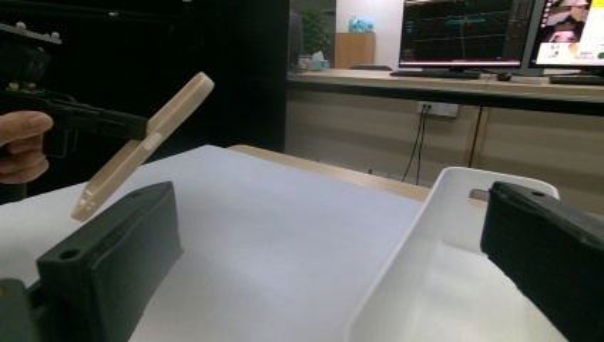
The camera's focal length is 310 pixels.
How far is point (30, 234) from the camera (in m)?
0.40
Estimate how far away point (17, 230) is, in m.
0.41
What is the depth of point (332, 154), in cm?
183.9
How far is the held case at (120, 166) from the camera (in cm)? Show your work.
Real size: about 16.4 cm
Edges: (73, 217), (207, 77)
Apparent size = sqrt((207 - 73)^2 + (217 - 77)^2) = 194 px
Distance from the camera = focal length * real size / apparent size = 310 * 16.4 / 194 = 26.2 cm
